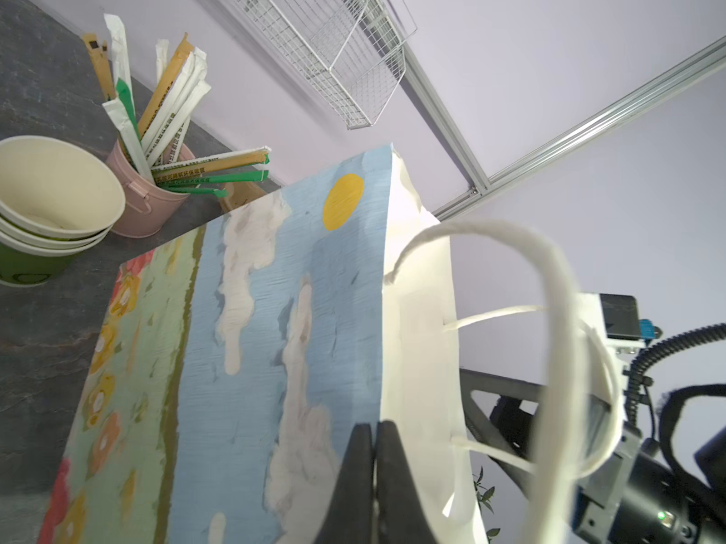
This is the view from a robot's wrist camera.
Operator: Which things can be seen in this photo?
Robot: The photo shows a painted paper bag with white handles, stacked paper cups, a pink container of wrapped sticks, a white wire basket and part of a robot.
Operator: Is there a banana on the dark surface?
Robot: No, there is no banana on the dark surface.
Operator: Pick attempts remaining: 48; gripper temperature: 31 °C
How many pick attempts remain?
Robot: There are 48 pick attempts remaining.
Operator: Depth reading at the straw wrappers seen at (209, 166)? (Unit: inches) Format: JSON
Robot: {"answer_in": 16.2}
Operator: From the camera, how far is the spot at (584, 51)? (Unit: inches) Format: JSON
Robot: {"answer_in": 23.8}
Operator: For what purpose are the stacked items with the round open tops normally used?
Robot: They are paper cups, which are normally used for holding drinks.
